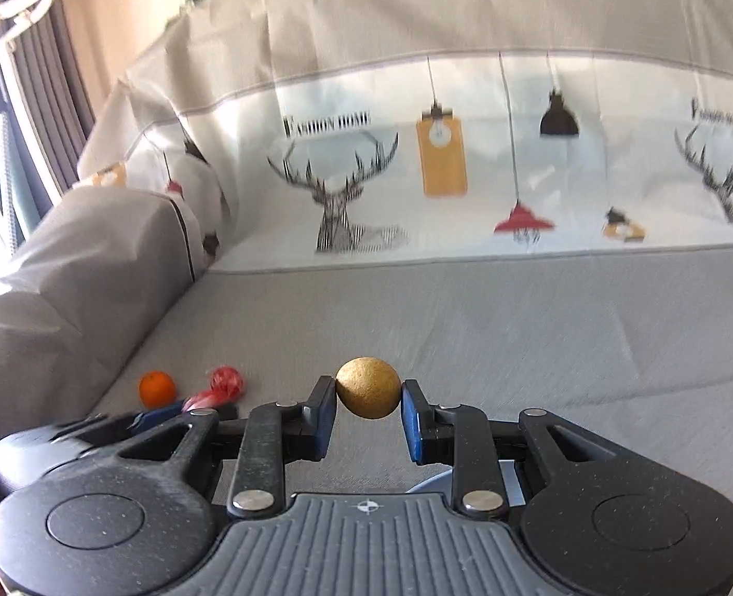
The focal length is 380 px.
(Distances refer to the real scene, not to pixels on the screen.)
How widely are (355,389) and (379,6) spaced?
52.4 cm

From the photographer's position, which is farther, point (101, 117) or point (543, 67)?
point (101, 117)

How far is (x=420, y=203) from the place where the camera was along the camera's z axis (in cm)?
52.5

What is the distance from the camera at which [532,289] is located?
384 millimetres

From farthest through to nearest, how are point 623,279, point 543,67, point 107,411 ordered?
point 543,67 → point 623,279 → point 107,411

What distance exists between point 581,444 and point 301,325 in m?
0.36

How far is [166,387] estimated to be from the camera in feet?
1.11

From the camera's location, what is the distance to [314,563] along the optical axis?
43 millimetres

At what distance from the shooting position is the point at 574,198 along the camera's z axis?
471mm

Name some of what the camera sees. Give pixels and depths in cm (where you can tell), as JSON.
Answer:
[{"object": "round brown-gold fruit", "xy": [368, 387], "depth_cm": 12.8}, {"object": "red fruit", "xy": [226, 381], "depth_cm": 33.0}, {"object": "curtain", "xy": [45, 78]}]

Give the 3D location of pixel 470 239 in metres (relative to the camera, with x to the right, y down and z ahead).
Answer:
(0.130, -0.074, 0.476)

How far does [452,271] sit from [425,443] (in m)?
0.35

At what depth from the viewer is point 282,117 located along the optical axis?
51.9 centimetres

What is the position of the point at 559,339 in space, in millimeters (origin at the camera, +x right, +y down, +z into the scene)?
(176, 38, 324)

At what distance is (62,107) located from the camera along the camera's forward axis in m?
0.65

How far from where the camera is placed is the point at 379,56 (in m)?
0.46

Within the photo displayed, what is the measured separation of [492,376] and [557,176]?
0.32 metres

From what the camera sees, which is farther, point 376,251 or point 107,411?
point 376,251
